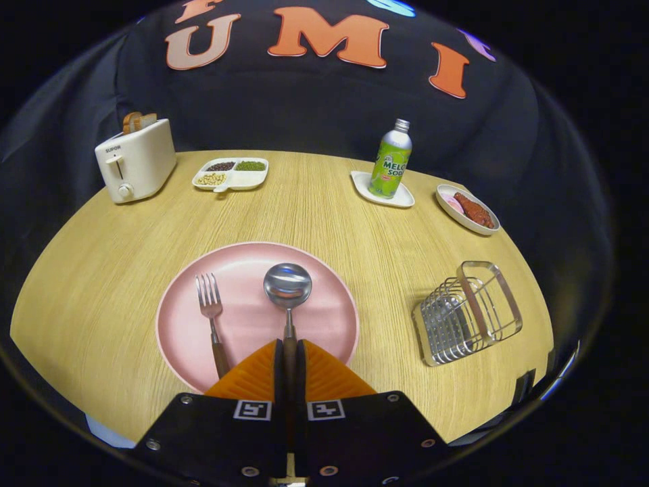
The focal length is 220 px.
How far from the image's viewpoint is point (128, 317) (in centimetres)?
16.1

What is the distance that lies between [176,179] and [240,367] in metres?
0.481

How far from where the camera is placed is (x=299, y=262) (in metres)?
0.260

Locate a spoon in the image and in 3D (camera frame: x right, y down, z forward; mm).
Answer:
(287, 287), at (-29, 41, 173)

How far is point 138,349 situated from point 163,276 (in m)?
0.112

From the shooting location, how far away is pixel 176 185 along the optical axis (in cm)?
37.6

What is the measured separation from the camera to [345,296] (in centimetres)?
22.3

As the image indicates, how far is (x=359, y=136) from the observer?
61.2 cm

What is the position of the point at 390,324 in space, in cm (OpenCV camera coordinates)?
(7.8, 10.3, 23.0)

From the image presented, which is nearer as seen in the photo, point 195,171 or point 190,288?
point 190,288

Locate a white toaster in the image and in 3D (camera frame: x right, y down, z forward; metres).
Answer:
[136,161], at (-0.324, -0.178, 0.259)

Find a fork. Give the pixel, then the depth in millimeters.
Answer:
[210, 315], 188 millimeters

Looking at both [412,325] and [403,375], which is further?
[412,325]

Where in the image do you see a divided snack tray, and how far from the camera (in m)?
(230, 174), 0.398 m

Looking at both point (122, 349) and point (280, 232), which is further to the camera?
point (280, 232)

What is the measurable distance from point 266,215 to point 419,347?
0.304 m

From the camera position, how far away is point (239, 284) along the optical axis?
229mm

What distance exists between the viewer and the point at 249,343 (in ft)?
0.593

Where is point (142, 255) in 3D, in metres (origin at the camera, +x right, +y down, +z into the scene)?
(-0.250, 0.016, 0.232)

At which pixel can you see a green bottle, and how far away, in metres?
(392, 161), 0.373 metres

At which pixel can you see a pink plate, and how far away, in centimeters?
(318, 325), 20.9 centimeters

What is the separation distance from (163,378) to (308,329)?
0.161 metres

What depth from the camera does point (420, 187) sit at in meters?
0.544
